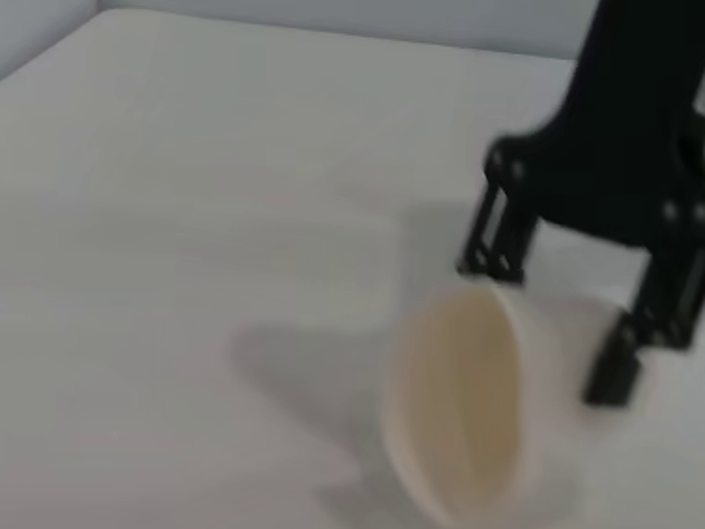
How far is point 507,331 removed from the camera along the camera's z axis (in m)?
0.39

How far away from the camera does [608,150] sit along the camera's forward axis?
38.0cm

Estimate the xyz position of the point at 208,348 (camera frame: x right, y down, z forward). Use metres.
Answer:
(-0.064, 0.038, 0.504)

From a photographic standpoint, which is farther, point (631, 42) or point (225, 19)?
point (225, 19)

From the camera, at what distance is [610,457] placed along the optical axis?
0.46 meters

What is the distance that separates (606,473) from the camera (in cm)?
45.0

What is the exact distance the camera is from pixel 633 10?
37.2cm

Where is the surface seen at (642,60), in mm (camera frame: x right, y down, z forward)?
(92, -65, 373)

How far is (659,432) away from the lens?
1.564 feet

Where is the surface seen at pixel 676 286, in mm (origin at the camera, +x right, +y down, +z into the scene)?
(104, 7, 377)

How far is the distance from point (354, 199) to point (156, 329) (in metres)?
0.17

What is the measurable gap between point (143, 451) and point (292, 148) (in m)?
0.30

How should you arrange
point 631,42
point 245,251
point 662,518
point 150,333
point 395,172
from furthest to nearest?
point 395,172 > point 245,251 > point 150,333 > point 662,518 > point 631,42

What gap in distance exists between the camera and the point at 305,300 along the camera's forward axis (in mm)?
546

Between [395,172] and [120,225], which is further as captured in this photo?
[395,172]

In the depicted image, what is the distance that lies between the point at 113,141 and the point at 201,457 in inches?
12.13

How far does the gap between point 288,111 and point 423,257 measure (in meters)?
0.20

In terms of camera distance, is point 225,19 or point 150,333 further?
point 225,19

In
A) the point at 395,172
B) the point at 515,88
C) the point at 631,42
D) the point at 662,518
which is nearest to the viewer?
the point at 631,42

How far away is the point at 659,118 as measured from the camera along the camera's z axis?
372mm

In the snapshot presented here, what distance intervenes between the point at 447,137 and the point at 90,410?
35.3cm

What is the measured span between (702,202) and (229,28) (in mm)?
587

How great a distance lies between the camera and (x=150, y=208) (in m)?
0.62
